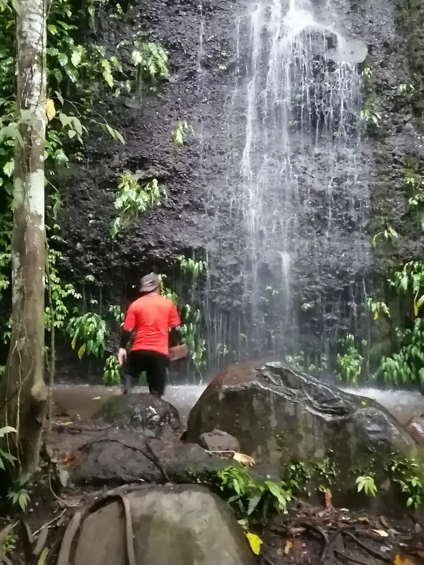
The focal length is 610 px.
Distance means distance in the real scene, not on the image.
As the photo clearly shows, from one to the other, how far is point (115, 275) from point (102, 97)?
8.69ft

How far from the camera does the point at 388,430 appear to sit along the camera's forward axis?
16.3ft

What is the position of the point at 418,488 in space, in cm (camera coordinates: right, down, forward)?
(155, 154, 476)

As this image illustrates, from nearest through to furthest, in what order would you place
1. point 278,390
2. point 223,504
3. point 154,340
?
1. point 223,504
2. point 278,390
3. point 154,340

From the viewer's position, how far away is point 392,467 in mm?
4823

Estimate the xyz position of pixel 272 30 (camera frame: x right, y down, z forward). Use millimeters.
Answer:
(969, -4064, 9608)

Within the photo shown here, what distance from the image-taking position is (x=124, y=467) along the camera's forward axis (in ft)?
15.3

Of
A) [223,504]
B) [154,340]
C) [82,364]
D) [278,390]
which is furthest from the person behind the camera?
[82,364]

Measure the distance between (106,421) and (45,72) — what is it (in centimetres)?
320

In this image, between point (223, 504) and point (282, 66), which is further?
point (282, 66)

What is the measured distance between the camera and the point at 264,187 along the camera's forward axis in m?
9.20

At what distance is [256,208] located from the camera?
9145 mm

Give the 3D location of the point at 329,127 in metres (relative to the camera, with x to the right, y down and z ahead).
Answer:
(1.81, -2.39, 9.27)

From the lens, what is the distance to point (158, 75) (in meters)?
9.08

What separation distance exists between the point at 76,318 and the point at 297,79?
493 cm

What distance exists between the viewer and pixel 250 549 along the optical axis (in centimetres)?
397

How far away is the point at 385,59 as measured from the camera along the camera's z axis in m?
9.40

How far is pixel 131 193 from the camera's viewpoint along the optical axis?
860 centimetres

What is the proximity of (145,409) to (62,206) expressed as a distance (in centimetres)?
392

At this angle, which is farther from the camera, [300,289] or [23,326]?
[300,289]

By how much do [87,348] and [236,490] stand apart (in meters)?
4.52

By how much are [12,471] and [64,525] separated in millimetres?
499

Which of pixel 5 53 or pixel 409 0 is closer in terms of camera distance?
pixel 5 53
